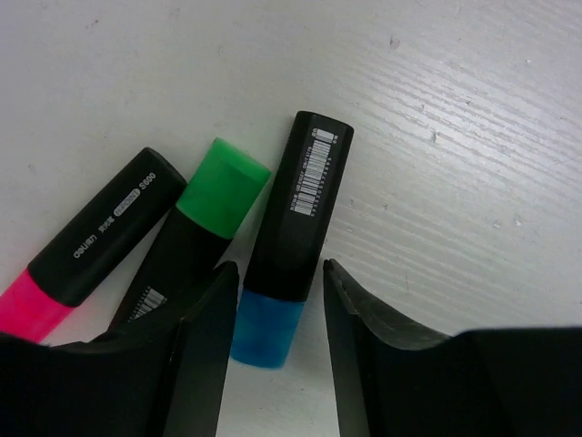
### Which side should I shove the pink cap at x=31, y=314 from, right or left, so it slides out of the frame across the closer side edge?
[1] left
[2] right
[2] right

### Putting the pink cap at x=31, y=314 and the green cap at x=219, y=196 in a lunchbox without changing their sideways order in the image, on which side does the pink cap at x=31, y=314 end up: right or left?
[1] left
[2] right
[1] left

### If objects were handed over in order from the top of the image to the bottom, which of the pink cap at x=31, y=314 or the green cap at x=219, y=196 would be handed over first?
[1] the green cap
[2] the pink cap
[1] the green cap

